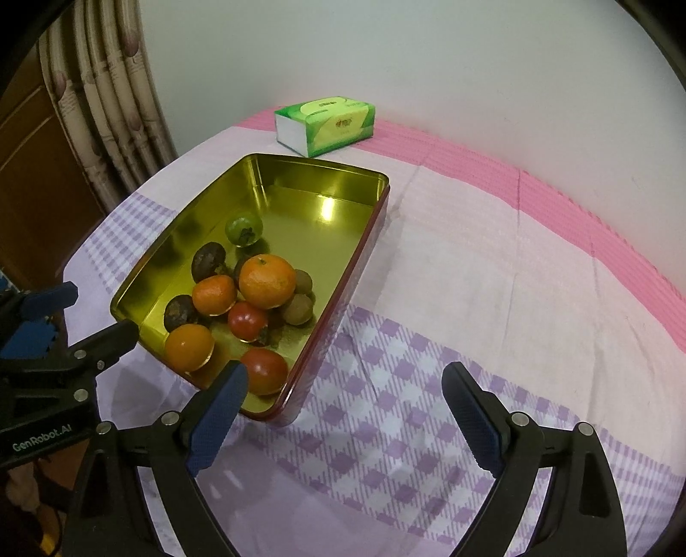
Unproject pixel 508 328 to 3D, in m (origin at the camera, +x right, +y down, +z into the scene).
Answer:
(0.146, 0.033, 0.202)

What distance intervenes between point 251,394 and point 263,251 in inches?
5.29

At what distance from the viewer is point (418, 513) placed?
12.6 cm

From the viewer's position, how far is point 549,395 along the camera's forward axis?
165 mm

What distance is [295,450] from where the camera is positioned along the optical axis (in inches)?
5.96

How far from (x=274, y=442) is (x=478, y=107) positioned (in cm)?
53.0

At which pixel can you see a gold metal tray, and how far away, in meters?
[317, 176], 0.268 meters

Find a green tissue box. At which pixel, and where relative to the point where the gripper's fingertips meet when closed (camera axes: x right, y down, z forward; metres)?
[326,124], offset (-0.026, -0.268, 0.188)

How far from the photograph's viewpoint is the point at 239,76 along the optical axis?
0.479 meters

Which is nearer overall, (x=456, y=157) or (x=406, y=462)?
(x=406, y=462)

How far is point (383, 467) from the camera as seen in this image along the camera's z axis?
0.146 m

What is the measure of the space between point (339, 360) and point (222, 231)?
0.185 meters

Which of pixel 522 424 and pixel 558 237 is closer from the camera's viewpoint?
pixel 522 424

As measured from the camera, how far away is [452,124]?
382 millimetres

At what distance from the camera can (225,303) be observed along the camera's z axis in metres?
0.189

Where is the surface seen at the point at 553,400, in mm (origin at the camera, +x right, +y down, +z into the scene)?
(182, 96, 162)

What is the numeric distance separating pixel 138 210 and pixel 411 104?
1.639 ft

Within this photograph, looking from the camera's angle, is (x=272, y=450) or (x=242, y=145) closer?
(x=272, y=450)

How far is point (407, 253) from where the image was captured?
0.247 m
